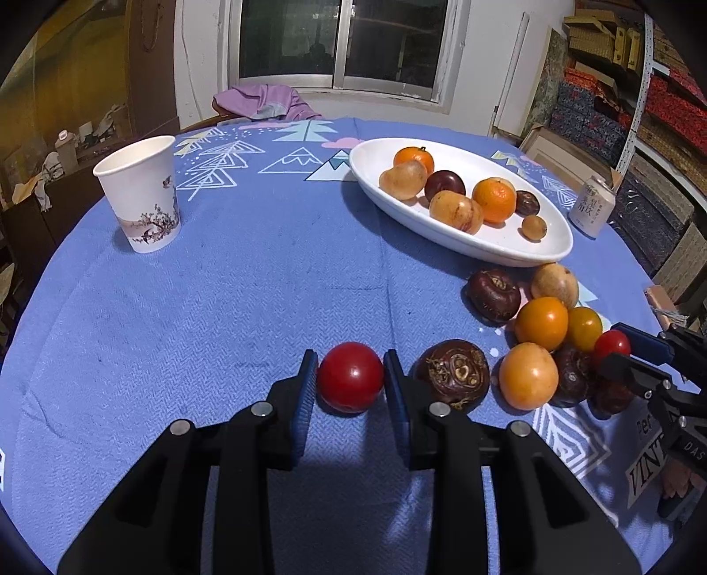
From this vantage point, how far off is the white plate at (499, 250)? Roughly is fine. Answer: The camera is 17 cm from the white plate at (499, 250).
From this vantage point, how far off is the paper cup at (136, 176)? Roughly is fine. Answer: The camera is 13 cm from the paper cup at (136, 176).
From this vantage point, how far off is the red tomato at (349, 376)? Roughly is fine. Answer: The camera is 11 cm from the red tomato at (349, 376).
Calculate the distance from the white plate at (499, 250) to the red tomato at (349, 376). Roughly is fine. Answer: Close to 13 cm.
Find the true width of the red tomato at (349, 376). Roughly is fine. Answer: That'd be about 3 cm.
